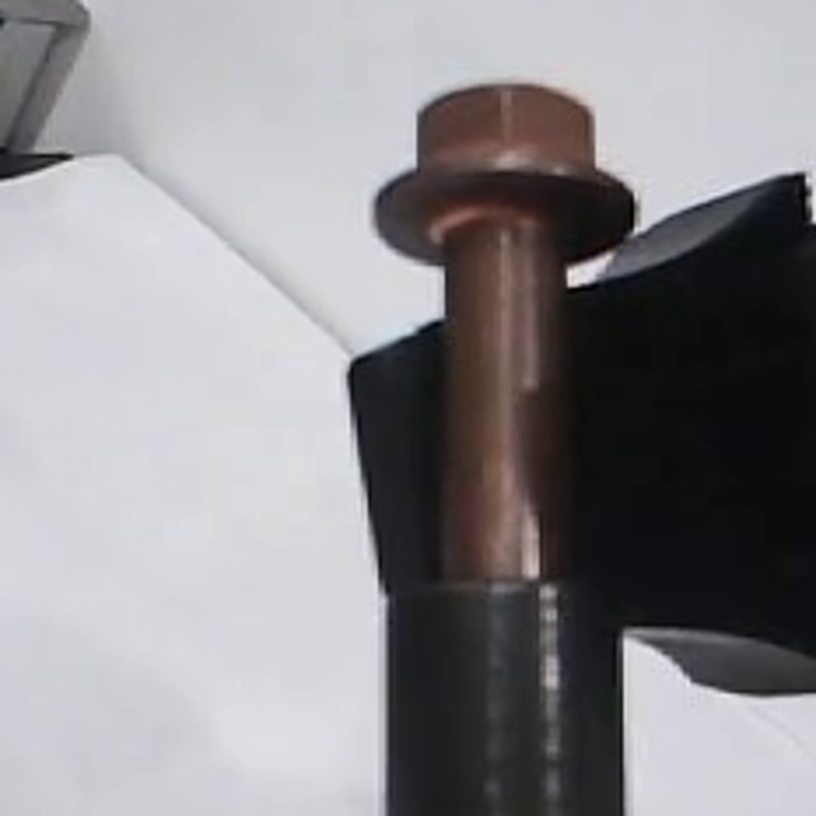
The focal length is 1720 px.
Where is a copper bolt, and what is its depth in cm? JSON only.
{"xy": [502, 201], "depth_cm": 13.3}
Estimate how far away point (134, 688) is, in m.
0.588
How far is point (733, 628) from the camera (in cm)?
17.4
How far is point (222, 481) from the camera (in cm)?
72.3
